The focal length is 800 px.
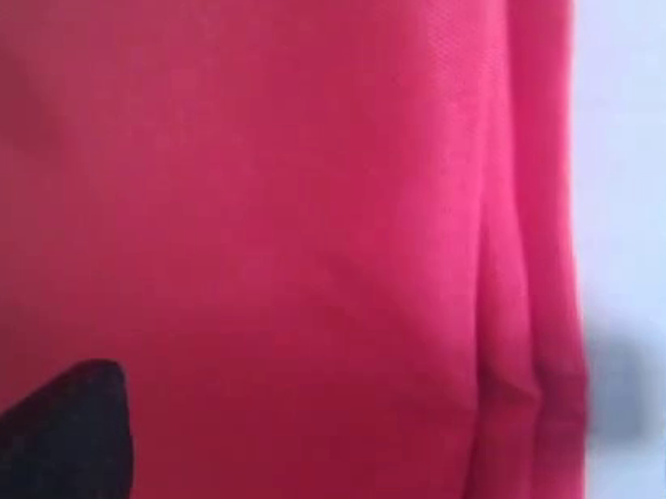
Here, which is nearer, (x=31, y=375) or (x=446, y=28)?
(x=446, y=28)

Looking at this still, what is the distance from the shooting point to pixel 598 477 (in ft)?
0.437

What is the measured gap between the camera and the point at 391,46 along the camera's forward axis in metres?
0.117

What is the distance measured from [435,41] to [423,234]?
0.096 feet

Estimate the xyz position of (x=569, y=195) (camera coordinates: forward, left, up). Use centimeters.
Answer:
(12.1, -3.6, 0.8)

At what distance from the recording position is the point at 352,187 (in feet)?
0.413

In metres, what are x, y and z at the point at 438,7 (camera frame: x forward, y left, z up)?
(0.113, -0.015, 0.035)

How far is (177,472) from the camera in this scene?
154 millimetres

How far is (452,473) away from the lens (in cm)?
13.5

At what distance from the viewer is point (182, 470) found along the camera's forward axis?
0.505 ft

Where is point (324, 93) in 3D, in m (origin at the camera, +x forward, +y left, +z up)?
(0.123, 0.001, 0.024)

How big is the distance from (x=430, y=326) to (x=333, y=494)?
0.127 feet

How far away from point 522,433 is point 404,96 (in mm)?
58

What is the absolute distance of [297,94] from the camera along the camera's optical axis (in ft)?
0.408

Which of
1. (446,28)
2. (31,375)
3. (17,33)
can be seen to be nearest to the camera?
(446,28)

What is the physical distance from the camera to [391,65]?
0.386ft

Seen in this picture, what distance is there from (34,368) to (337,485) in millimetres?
61

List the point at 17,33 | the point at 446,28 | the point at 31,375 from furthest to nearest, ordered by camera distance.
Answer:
the point at 31,375
the point at 17,33
the point at 446,28

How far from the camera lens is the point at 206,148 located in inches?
5.21

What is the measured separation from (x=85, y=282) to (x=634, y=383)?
96 mm

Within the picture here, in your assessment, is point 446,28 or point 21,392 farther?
point 21,392

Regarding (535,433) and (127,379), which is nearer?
(535,433)

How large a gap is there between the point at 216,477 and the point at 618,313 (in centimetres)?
7.8
